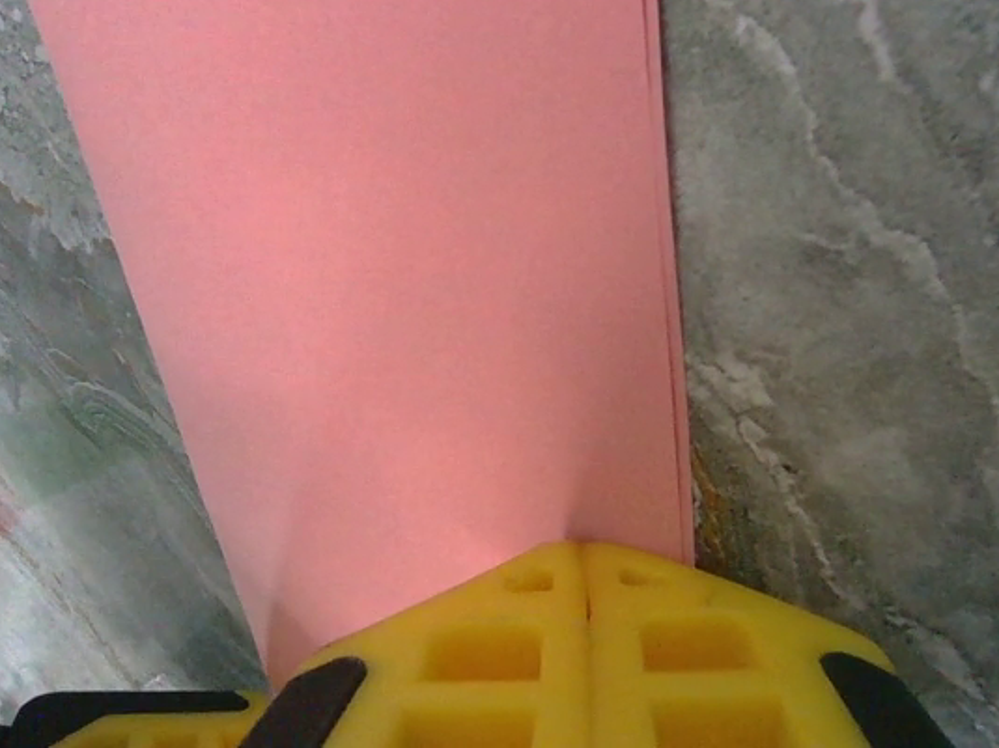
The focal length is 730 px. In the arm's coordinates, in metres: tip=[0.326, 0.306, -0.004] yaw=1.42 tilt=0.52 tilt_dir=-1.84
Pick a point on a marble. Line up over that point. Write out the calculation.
Marble: pixel (925, 47)
Where the gripper would land: (596, 577)
Error right in the image ≈ 0.031 m
Error up in the image ≈ 0.065 m
Image right, in the arm's axes = (cos(yaw), sin(yaw)) = (cos(1.42), sin(1.42)) = (0.150, 0.989)
Image up, in the arm's axes = (-sin(yaw), cos(yaw)) = (-0.989, 0.150)
Move = error right · image right + error up · image up = 0.031 · (0.150, 0.989) + 0.065 · (-0.989, 0.150) = (-0.060, 0.040) m
Goal = tip + move = (0.326, 0.306) + (-0.060, 0.040) = (0.266, 0.346) m
Length of the move = √((-0.060)² + 0.040²) = 0.072 m
Already lined up (within 0.02 m)? 0.072 ≥ 0.02, so no
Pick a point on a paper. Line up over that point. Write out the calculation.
Paper: pixel (359, 77)
Where the gripper would land: (596, 577)
Error right in the image ≈ -0.027 m
Error up in the image ≈ 0.062 m
Image right, in the arm's axes = (cos(yaw), sin(yaw)) = (cos(1.42), sin(1.42)) = (0.150, 0.989)
Image up, in the arm's axes = (-sin(yaw), cos(yaw)) = (-0.989, 0.150)
Move = error right · image right + error up · image up = -0.027 · (0.150, 0.989) + 0.062 · (-0.989, 0.150) = (-0.065, -0.017) m
Goal = tip + move = (0.326, 0.306) + (-0.065, -0.017) = (0.261, 0.289) m
Length of the move = √((-0.065)² + (-0.017)²) = 0.067 m
Already lined up (within 0.02 m)? 0.067 ≥ 0.02, so no
